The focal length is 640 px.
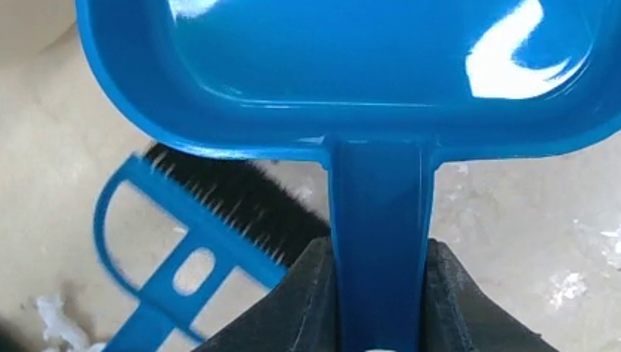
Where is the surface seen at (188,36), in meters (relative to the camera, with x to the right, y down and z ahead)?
(-0.026, -0.030, 0.144)

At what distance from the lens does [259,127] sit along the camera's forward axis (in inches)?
5.34

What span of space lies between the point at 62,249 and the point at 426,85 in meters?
0.369

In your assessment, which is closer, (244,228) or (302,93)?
(302,93)

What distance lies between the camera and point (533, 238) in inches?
13.84

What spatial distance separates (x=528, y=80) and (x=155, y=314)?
202 millimetres

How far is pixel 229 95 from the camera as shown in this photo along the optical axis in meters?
0.145

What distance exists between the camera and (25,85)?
0.436m

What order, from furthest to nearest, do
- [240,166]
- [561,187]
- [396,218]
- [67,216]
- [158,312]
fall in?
[67,216], [561,187], [240,166], [158,312], [396,218]

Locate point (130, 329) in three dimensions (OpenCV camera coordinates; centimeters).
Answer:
(-7.4, 6.4, 27.9)

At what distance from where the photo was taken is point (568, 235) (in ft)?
1.133

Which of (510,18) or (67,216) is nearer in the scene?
(510,18)

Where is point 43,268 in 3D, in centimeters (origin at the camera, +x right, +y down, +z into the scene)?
(-17.8, 6.2, 45.6)

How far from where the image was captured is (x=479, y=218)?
1.178 ft

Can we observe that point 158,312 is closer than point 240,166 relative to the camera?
Yes

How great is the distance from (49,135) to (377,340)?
14.23 inches

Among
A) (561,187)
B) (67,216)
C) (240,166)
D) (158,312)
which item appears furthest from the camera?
(67,216)

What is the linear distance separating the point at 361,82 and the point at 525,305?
264 millimetres

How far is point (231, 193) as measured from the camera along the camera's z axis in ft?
0.989

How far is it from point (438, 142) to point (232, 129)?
0.042 m

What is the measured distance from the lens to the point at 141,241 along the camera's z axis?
42.9 cm

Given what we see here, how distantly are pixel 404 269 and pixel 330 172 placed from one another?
0.95 inches

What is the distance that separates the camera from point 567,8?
13.1cm
